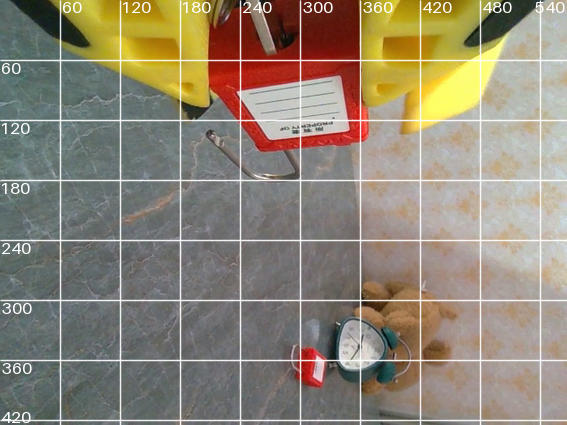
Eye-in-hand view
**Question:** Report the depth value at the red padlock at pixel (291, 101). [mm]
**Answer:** 90 millimeters

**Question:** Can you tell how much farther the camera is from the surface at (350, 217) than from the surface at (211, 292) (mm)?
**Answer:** 376 millimeters

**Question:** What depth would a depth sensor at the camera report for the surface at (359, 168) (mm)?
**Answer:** 808 millimeters

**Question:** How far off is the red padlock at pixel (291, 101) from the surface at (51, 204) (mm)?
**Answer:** 180 millimeters

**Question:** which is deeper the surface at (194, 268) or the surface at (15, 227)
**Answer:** the surface at (194, 268)

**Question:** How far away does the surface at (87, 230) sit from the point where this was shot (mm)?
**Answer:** 220 millimeters

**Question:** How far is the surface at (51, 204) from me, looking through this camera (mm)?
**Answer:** 203 millimeters

